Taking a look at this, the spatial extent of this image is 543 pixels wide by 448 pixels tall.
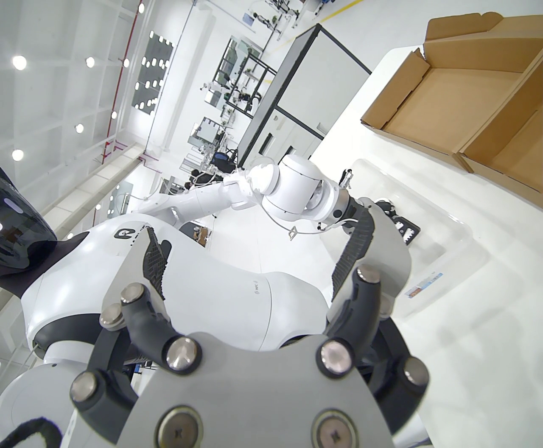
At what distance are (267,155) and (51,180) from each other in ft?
16.79

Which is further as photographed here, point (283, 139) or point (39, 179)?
point (39, 179)

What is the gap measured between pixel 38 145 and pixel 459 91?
5315 millimetres

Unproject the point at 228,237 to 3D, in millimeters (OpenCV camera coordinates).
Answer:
(-576, 343, 3615)

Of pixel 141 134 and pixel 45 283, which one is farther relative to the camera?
pixel 141 134

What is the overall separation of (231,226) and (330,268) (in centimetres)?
266.5

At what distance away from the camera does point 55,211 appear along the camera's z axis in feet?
13.07

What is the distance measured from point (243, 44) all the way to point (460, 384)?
5.61 metres

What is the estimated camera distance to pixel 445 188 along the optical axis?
0.36 metres

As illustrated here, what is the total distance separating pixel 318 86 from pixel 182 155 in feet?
17.17

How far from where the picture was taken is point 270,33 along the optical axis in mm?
4080

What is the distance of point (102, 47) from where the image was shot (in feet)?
11.68

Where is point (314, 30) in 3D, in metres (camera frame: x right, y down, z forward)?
(0.224, -0.772, 0.782)

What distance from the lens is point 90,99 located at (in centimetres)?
394.6

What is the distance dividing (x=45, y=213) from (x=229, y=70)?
4.82 metres

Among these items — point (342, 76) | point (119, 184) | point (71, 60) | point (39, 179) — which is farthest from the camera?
point (119, 184)

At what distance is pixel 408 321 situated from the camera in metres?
0.34

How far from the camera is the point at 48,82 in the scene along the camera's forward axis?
2970mm

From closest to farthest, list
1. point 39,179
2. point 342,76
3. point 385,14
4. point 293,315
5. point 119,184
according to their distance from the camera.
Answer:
point 293,315
point 342,76
point 385,14
point 39,179
point 119,184

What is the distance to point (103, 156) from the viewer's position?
5105mm

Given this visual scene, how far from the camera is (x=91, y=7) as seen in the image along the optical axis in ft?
9.61

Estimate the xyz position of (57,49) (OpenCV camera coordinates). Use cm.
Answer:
(-312.4, -263.2, 282.1)

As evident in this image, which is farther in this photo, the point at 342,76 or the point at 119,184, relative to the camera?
the point at 119,184
